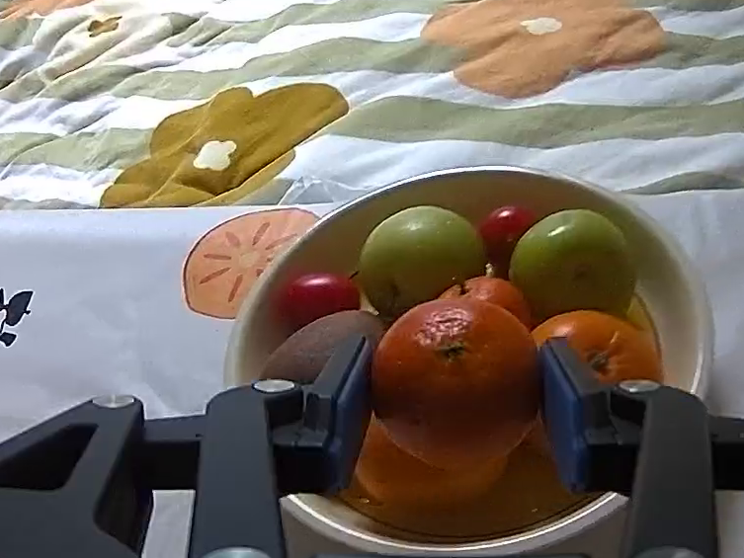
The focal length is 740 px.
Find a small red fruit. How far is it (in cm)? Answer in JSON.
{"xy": [311, 296], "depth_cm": 33.0}
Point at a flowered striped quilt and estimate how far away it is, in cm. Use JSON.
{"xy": [635, 34], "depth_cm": 85.5}
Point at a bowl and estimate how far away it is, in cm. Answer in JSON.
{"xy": [674, 301], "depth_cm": 30.1}
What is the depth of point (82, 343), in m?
0.367
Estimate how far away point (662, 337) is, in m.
0.301
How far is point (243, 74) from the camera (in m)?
0.936
